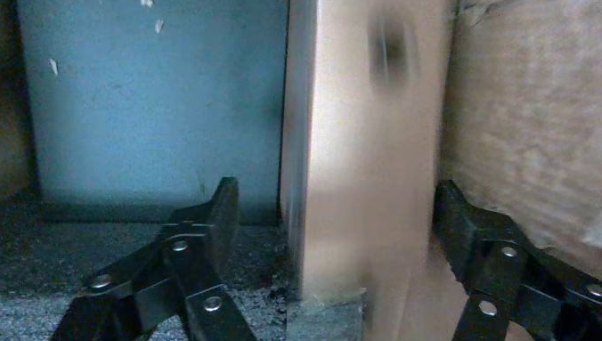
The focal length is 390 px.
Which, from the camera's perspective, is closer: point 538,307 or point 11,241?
point 538,307

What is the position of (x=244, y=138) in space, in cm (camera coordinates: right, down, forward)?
(-3.9, -2.2, 27.1)

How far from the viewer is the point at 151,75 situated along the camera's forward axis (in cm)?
25.2

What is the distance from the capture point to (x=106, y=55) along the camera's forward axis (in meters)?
0.25

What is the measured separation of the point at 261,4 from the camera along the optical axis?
24.6 centimetres

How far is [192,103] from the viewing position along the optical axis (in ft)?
0.85

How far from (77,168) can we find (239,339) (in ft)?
0.78

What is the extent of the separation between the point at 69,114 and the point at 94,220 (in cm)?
7.3

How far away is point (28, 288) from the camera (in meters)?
0.19

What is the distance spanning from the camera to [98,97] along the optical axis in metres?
0.25

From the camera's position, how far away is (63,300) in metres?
0.18

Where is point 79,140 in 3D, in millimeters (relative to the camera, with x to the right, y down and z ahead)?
(-145, -20, 259)

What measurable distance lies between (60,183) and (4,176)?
0.04 metres

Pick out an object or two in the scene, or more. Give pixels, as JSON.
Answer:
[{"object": "cardboard box", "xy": [370, 128]}]

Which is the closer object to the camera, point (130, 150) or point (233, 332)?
point (233, 332)

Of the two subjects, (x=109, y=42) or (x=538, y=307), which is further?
(x=109, y=42)

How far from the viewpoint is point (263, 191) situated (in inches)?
11.12

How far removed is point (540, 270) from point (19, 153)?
30.8 centimetres
